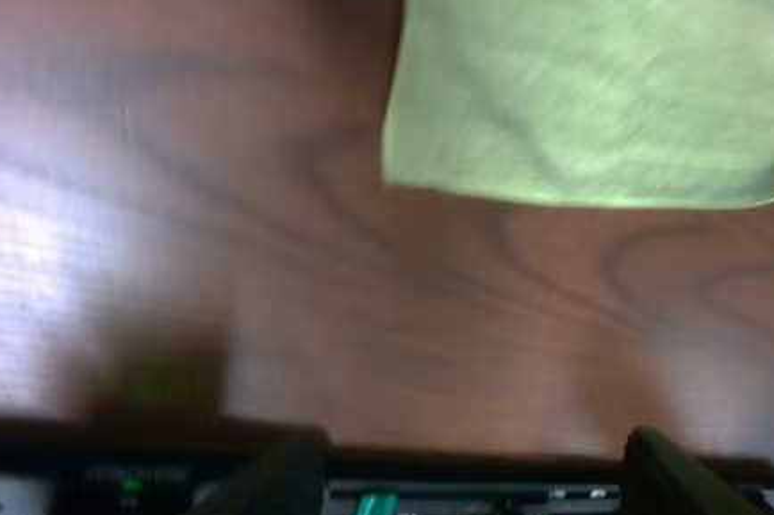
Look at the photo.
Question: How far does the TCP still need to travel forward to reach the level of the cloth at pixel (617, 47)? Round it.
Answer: 27 centimetres.

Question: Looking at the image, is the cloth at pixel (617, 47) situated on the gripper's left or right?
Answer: Right.

